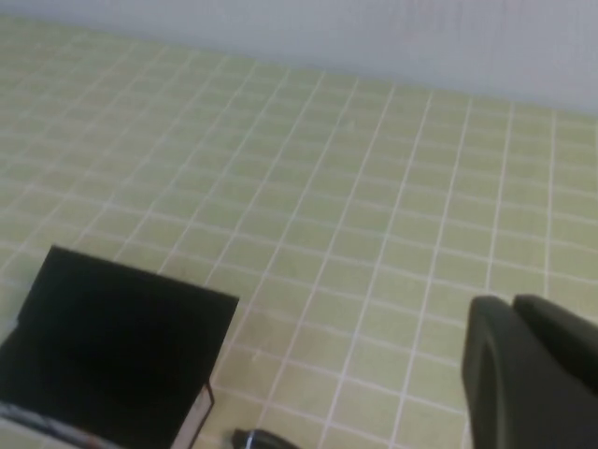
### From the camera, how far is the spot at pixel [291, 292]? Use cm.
Somewhere near 51.2 centimeters.

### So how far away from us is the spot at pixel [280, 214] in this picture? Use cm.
That's 58.5 centimeters.

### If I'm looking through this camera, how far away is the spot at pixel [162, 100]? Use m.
Roughly 0.745 meters.

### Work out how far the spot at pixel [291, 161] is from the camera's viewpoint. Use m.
0.648 meters.

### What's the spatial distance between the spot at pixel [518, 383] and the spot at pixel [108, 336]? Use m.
That's roughly 0.395 meters.

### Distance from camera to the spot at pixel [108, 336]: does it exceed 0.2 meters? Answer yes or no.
Yes

